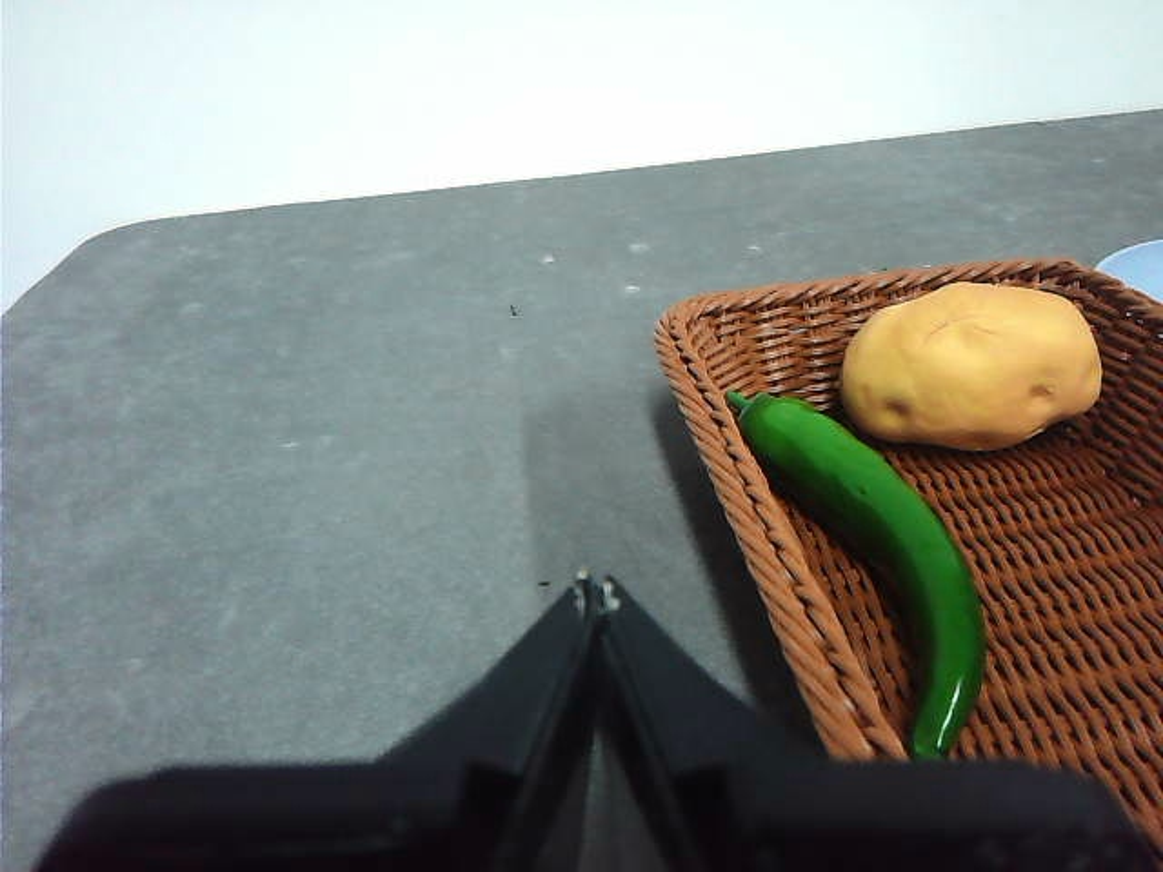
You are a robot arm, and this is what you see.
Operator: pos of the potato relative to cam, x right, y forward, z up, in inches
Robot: (5.3, 11.8, 1.0)
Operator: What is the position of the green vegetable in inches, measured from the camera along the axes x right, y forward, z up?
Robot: (3.3, 10.9, -0.6)
